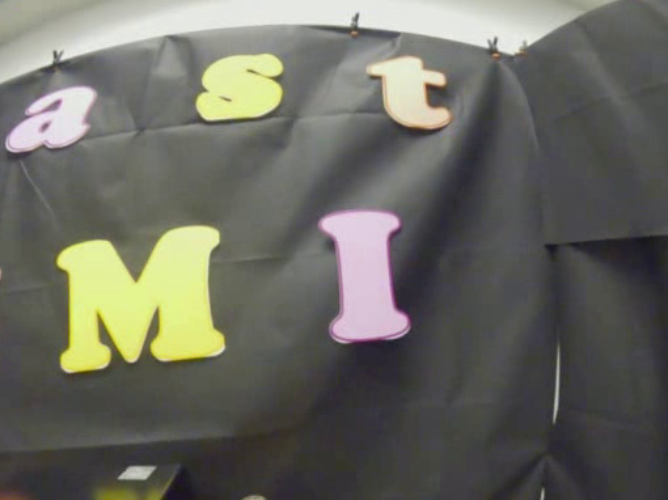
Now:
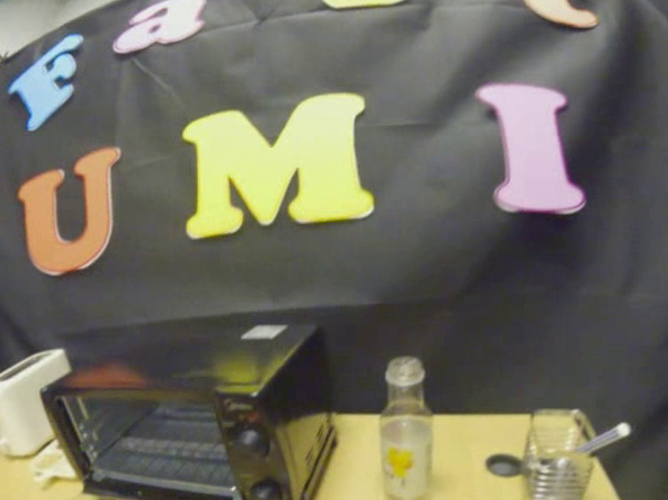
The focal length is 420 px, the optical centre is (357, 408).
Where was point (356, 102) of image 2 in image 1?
[213, 236]
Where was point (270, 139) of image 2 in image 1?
[134, 274]
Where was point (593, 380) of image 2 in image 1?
[429, 478]
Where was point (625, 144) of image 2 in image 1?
[452, 261]
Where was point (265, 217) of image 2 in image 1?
[130, 355]
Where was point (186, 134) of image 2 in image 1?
[60, 261]
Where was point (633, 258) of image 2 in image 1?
[457, 367]
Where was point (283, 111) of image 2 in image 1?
[147, 244]
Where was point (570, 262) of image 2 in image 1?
[401, 379]
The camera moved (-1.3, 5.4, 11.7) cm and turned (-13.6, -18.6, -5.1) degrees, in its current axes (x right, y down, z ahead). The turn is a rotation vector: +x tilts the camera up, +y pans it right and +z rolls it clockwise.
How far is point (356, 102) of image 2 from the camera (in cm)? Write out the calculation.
Same point in image 1: (213, 236)
Lens distortion: too large to triangulate
Estimated depth ~ 56.5 cm
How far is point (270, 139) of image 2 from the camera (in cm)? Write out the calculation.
Same point in image 1: (134, 274)
Lens distortion: too large to triangulate
Estimated depth ~ 60.8 cm
